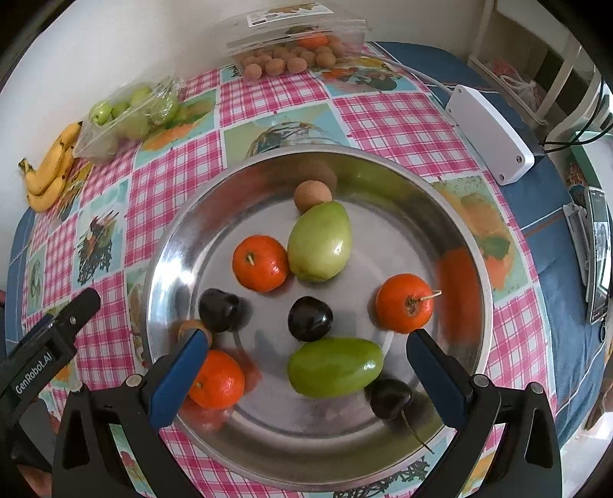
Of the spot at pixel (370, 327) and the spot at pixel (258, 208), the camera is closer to the spot at pixel (370, 327).
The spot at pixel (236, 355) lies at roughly 15 cm from the camera.
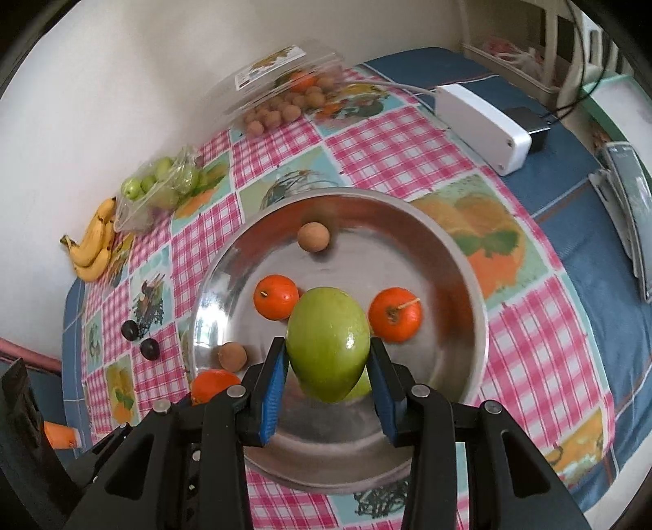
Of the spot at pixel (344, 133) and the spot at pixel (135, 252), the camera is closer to the spot at pixel (344, 133).
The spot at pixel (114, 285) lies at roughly 35 cm from the camera.
